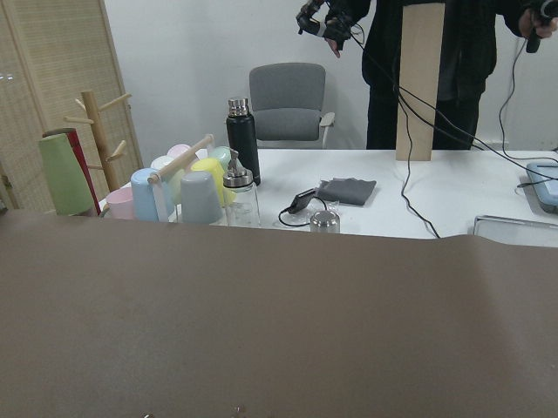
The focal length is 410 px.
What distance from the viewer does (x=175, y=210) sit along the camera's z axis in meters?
0.766

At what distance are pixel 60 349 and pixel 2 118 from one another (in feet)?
3.932

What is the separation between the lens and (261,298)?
1.588 feet

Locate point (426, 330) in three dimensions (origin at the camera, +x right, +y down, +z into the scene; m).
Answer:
(0.151, 0.122, 0.415)

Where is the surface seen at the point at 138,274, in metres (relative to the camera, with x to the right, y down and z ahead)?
(-0.192, 0.086, 0.551)

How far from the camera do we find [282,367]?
1.281 ft

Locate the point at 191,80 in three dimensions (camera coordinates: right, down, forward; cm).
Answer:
(-56.3, -83.7, 259.2)

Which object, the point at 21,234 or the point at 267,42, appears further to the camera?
the point at 267,42

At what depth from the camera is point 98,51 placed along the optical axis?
5.698 feet

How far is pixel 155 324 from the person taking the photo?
0.459 meters

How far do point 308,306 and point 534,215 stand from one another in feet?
1.947

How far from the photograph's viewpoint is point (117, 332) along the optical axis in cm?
45.3

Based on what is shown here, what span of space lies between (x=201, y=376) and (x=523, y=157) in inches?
41.26

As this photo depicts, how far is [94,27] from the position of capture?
1.700 m

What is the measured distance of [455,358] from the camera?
0.381 metres

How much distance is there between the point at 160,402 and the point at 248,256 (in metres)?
0.239

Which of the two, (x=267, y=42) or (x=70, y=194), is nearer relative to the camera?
(x=70, y=194)

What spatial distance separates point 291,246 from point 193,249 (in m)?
0.144

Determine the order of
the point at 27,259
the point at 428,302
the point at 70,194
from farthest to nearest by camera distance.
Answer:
the point at 70,194 > the point at 27,259 > the point at 428,302

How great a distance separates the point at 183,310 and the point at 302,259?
0.169 metres

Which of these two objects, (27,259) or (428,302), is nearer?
(428,302)

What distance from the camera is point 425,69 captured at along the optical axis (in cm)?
101.6

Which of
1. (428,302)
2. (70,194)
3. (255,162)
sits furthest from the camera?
(255,162)
